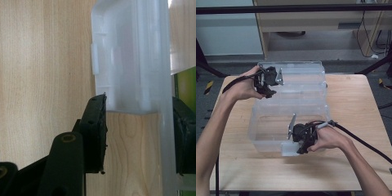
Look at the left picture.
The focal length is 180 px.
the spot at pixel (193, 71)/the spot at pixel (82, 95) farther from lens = the spot at pixel (82, 95)
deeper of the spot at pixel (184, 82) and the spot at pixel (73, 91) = the spot at pixel (73, 91)
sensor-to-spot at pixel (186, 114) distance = 7.1 cm
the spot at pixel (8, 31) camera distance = 17.9 cm
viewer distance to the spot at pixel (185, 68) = 15.4 cm
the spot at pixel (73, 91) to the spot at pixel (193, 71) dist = 11.0 cm
